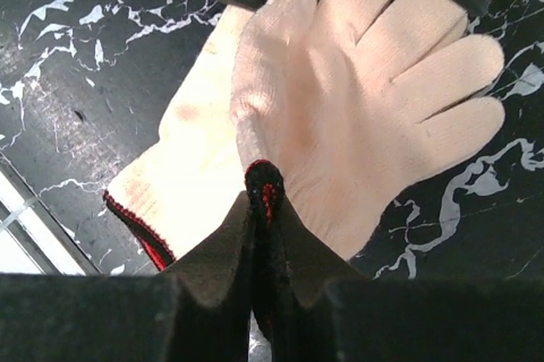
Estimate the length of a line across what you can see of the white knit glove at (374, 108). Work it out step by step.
Real span ≈ 12.5 cm
Edges: (267, 3), (439, 172)
Span in the image = √((439 - 267)² + (172 - 3)²) = 241 px
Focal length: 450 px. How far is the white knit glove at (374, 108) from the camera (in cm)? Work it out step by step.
Depth = focal length × real span / span in the image = 450 × 12.5 / 241 = 23.3 cm
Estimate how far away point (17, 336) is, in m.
0.03
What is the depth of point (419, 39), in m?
0.23
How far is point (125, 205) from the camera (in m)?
0.23
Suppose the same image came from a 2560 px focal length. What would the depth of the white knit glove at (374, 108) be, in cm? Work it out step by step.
Depth = focal length × real span / span in the image = 2560 × 12.5 / 241 = 132.8 cm
